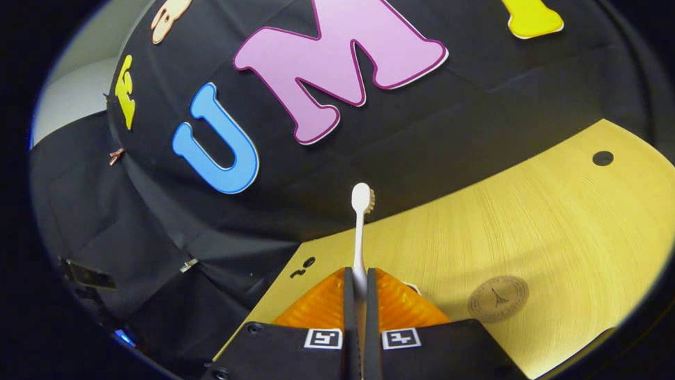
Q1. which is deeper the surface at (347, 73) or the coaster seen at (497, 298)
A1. the surface at (347, 73)

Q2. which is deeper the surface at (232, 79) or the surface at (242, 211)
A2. the surface at (242, 211)

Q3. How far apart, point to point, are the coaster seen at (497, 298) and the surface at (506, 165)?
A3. It's about 354 mm.

